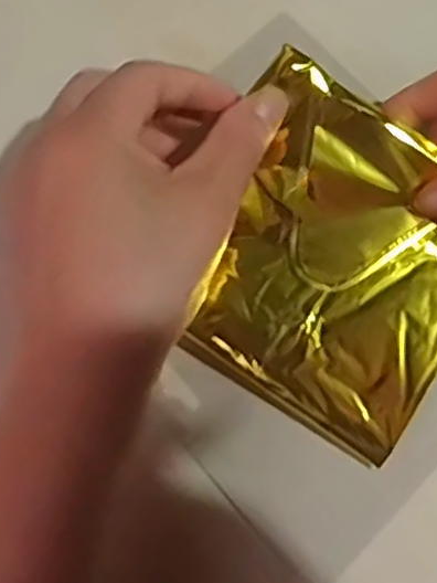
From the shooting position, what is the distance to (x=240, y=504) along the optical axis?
0.31 metres

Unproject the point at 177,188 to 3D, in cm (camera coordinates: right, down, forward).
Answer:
(-1.4, -3.5, 25.5)

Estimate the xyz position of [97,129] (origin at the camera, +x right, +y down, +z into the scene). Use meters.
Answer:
(-0.040, -0.054, 0.250)

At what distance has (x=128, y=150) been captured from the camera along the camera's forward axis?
25.0 centimetres

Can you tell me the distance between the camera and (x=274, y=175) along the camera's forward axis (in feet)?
0.98

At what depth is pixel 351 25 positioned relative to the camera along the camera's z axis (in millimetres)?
339

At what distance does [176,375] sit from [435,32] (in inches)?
7.79

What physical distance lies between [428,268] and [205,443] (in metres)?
0.12

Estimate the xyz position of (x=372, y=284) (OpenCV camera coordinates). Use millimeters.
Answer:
(64, -3, 305)

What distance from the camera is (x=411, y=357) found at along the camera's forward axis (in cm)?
30.2

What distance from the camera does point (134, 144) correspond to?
252 mm

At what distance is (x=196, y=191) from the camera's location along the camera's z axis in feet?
0.84

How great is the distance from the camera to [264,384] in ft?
1.03

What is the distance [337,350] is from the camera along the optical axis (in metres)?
0.30

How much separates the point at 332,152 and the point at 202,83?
62 millimetres

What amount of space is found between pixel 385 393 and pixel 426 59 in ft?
0.51
